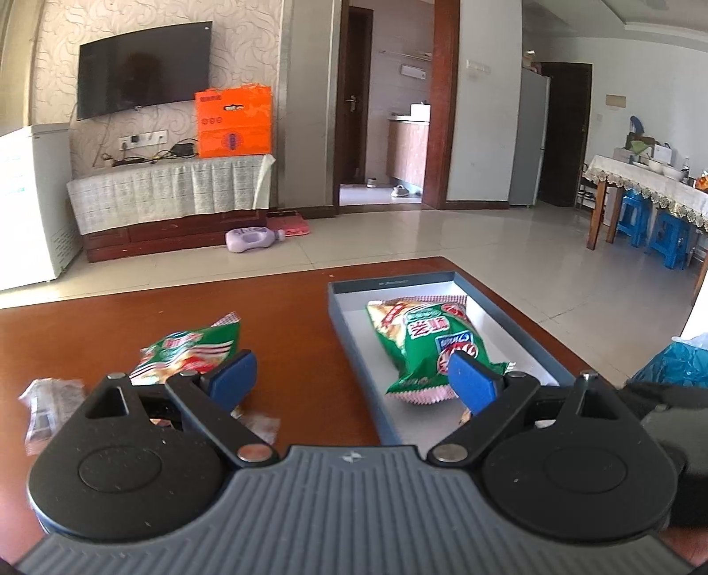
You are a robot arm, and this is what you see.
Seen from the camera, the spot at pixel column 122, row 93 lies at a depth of 144 cm.
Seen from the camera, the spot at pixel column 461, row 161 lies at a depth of 264 cm.
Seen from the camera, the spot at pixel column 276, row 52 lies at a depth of 178 cm.
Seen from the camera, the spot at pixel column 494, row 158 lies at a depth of 274 cm.
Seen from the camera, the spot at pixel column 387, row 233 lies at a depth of 211 cm.
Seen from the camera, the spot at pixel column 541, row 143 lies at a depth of 289 cm.
